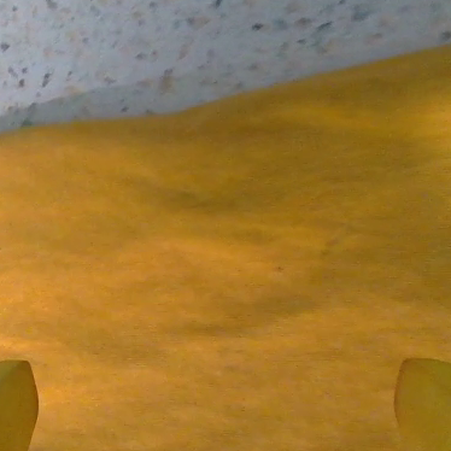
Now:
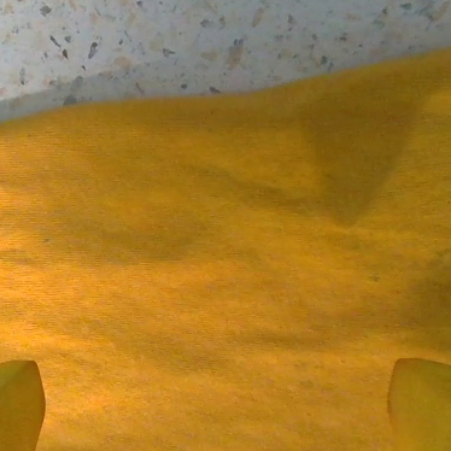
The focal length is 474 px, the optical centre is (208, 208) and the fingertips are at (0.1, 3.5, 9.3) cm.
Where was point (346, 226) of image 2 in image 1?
[251, 224]
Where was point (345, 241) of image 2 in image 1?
[250, 237]
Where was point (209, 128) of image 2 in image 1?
[132, 143]
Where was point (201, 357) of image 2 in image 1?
[137, 350]
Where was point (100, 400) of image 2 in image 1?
[49, 398]
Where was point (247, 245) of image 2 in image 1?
[170, 245]
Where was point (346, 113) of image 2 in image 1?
[244, 127]
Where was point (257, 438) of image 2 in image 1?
[189, 422]
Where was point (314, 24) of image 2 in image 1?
[229, 56]
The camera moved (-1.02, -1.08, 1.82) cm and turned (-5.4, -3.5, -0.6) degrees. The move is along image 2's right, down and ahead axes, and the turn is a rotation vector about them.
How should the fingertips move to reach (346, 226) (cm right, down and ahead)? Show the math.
In image 1: (251, 224)
Lens distortion: small
Without the rotation = (251, 224) rotated by (5.4, 3.5, 0.6) degrees = (281, 180)
Shift in x = 281 − 346 = -65 px
Pixels from centre = 281 − 208 = 73 px
Depth = (focal length × move right − pixels from centre × move ahead) / shift = (474 × (-1.02) − 73 × 1.82) / (-65) = (-483.48 − 132.86) / (-65) = -616.34 / (-65) = 9.5 cm
Right of the camera = (x − centre x) × depth / focal length = (346 − 208) × 9.5 / 474 = 2.8 cm
Down from the camera = (y − centre y) × depth / focal length = (226 − 208) × 9.5 / 474 = 0.4 cm
From the fingertips = (right, down, depth) − fingertips = (2.8, 0.4, 9.5) − (0.1, 3.5, 9.3) = (2.7, -3.1, 0.2) cm
Would the fingertips close on that exact spot? no
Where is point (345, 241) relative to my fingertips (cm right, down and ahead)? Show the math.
In image 1: (250, 237)
Lens distortion: small
Without the rotation = (250, 237) rotated by (5.4, 3.5, 0.6) degrees = (279, 193)
Shift in x = 279 − 345 = -66 px
Pixels from centre = 279 − 208 = 71 px
Depth = (focal length × move right − pixels from centre × move ahead) / shift = (474 × (-1.02) − 71 × 1.82) / (-66) = (-483.48 − 129.22) / (-66) = -612.7 / (-66) = 9.3 cm
Right of the camera = (x − centre x) × depth / focal length = (345 − 208) × 9.3 / 474 = 2.7 cm
Down from the camera = (y − centre y) × depth / focal length = (241 − 208) × 9.3 / 474 = 0.6 cm
From the fingertips = (right, down, depth) − fingertips = (2.7, 0.6, 9.3) − (0.1, 3.5, 9.3) = (2.6, -2.9, 0.0) cm
Would the fingertips close on that exact spot? no
